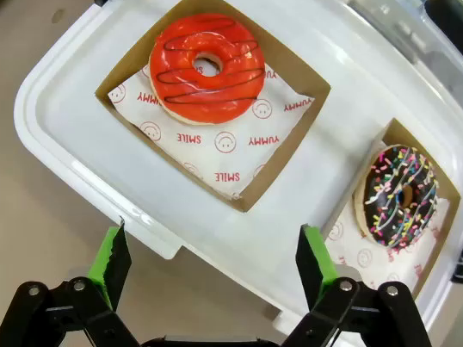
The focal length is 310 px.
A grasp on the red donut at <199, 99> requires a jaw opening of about 8.8 cm.
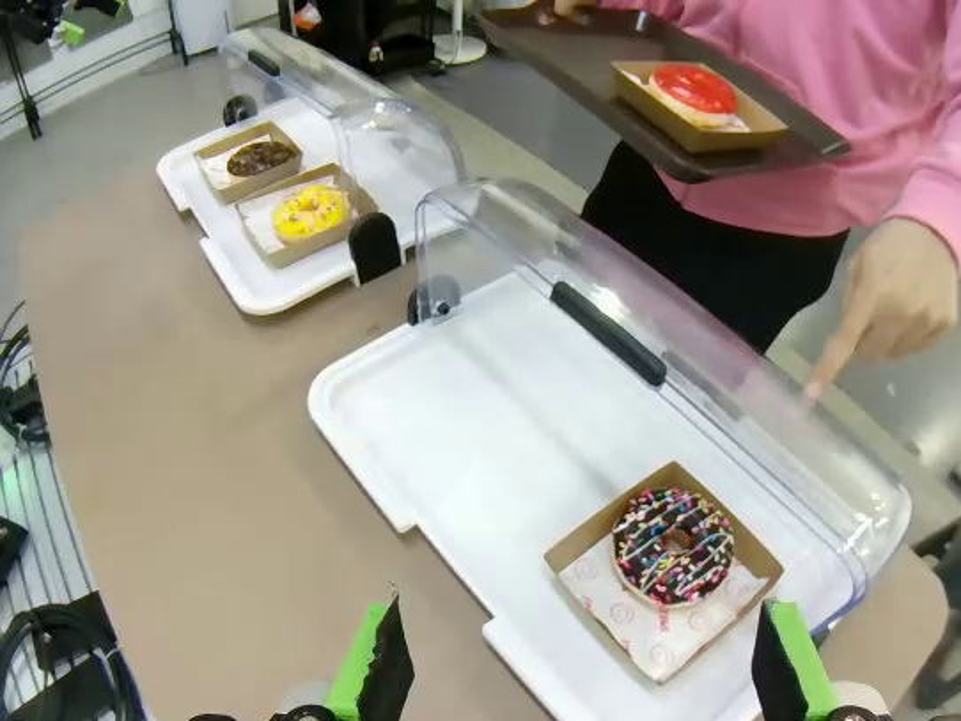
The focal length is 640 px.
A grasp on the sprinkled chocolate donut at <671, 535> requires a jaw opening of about 9.2 cm.
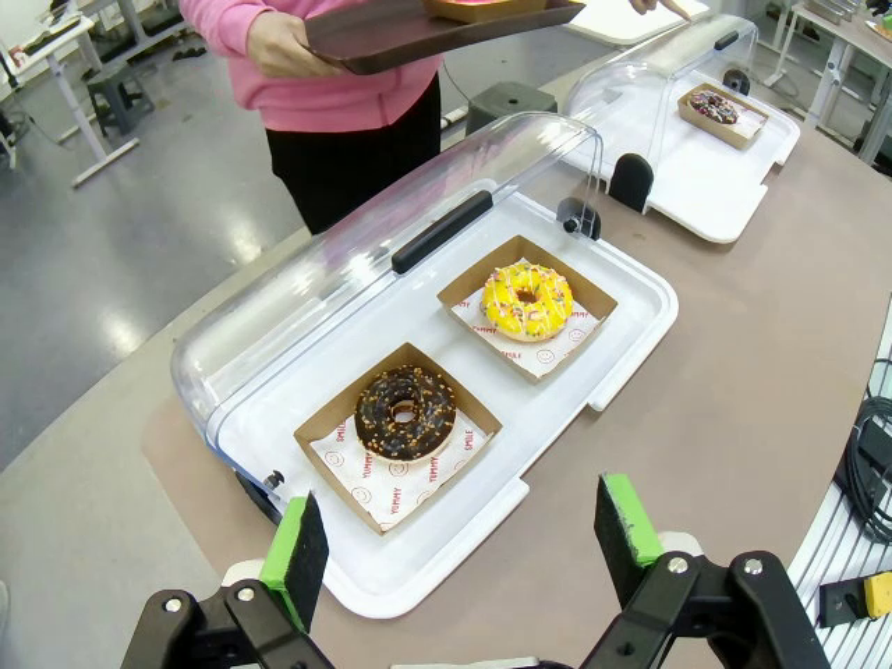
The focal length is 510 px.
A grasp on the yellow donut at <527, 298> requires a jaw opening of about 9.2 cm.
